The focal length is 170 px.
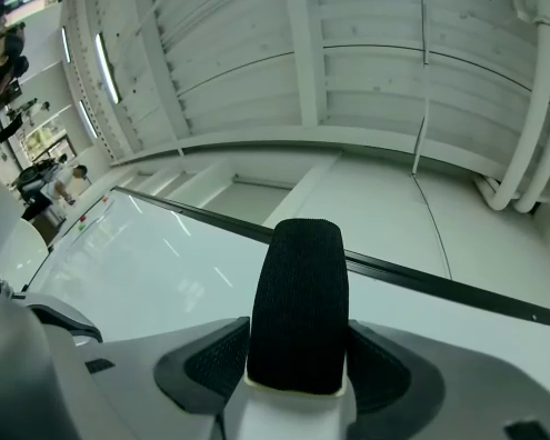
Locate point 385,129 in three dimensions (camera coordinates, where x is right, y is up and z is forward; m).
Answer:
(0.690, 0.608, 0.891)

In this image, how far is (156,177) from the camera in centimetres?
166.6

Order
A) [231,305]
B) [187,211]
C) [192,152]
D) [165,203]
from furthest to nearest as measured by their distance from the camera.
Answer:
[192,152], [165,203], [187,211], [231,305]

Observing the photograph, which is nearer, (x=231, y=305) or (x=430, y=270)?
(x=231, y=305)

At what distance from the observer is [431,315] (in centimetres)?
8.1

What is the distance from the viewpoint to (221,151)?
1.54m

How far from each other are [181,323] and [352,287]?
0.525 feet

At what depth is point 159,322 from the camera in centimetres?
13.7

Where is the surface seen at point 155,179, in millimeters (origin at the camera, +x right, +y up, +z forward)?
(-1308, 454, 1661)

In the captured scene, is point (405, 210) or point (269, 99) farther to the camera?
point (269, 99)

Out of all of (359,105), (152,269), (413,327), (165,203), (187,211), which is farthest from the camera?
(359,105)

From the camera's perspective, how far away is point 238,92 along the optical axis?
49.06 inches

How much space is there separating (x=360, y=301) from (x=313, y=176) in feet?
2.78

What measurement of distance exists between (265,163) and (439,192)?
1142 millimetres

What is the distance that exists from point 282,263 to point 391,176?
996 mm

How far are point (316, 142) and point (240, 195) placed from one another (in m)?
0.70

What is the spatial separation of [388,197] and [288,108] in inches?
37.91

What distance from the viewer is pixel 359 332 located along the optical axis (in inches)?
2.79

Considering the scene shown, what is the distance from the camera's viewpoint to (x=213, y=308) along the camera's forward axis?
0.13 meters

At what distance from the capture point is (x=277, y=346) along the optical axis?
0.08 meters

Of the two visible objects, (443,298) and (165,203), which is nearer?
(443,298)

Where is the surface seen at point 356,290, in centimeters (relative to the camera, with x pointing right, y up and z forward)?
(6.3, -5.5, 11.5)

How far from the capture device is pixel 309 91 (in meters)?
0.85
